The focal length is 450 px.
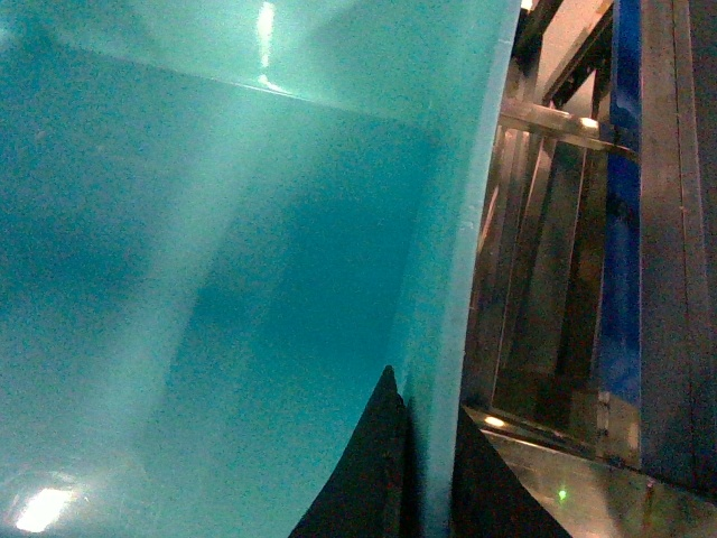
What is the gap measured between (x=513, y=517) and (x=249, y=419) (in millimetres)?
123

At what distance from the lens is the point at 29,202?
191mm

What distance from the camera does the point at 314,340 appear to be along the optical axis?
178 mm

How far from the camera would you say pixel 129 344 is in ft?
0.57

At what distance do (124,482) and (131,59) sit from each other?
18.8cm

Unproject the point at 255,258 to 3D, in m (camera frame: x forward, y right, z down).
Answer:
(0.189, -0.047, -0.008)

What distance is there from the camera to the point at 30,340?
6.75 inches

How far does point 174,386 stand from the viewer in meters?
0.17

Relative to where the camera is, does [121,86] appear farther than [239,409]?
Yes

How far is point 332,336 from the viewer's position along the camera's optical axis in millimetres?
179

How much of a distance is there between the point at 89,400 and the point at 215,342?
1.94 inches

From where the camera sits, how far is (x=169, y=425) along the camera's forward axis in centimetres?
16.3

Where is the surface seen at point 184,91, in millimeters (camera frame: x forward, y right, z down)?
(212, -88, -88)

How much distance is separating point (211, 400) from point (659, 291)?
244 millimetres

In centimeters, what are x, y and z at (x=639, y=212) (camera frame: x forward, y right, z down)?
(29.8, 18.0, -4.3)

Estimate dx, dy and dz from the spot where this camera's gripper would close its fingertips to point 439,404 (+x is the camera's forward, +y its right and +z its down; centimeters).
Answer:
(-2.8, 0.3, -0.2)

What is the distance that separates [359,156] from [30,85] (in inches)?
6.11

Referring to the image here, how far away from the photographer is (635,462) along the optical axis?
0.22m

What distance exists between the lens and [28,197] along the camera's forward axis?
191 millimetres

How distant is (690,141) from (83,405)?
14.68 inches

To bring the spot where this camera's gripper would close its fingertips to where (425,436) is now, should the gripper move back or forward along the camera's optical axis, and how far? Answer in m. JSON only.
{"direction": "back", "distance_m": 0.026}

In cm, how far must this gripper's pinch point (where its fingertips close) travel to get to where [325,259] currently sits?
9.7

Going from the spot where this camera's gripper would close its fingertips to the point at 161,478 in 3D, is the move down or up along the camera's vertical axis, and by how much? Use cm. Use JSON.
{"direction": "down", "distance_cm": 4.8}
